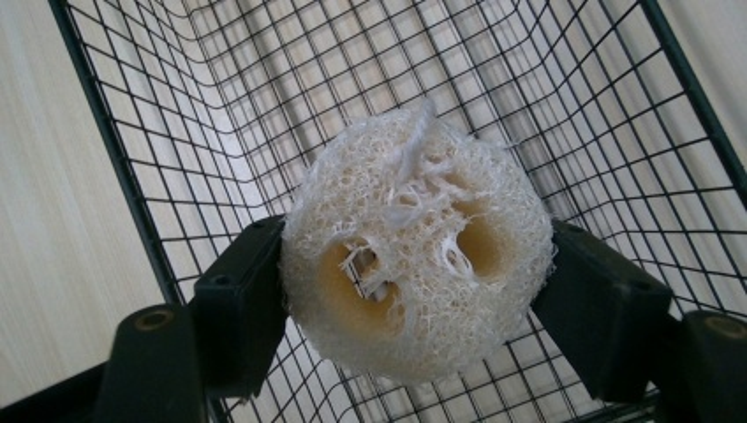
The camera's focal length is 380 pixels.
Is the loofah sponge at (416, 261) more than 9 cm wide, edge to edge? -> No
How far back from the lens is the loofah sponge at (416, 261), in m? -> Roughly 0.072 m from the viewpoint.
